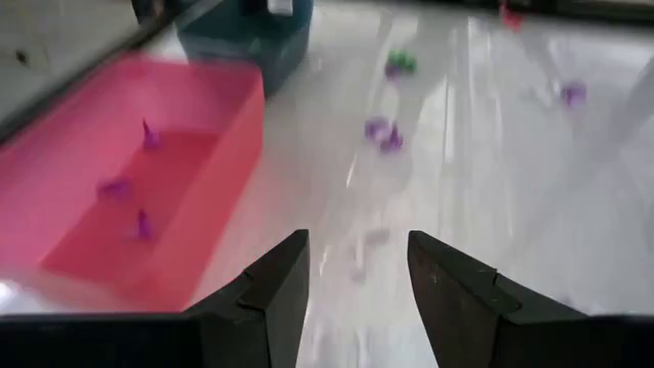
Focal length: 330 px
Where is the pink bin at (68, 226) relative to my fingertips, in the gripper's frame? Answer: left: 196mm / down: 50mm / forward: 112mm
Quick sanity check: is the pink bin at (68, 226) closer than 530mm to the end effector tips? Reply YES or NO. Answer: YES
